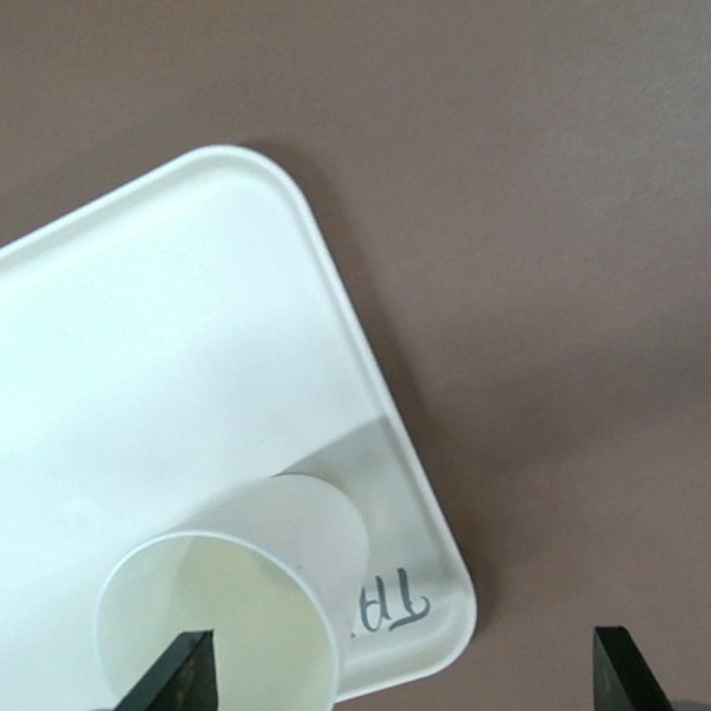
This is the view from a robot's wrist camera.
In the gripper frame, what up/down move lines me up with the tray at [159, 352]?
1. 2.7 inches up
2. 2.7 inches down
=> 1
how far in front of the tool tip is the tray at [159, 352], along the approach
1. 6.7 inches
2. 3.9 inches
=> 2
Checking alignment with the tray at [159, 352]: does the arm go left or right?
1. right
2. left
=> 2
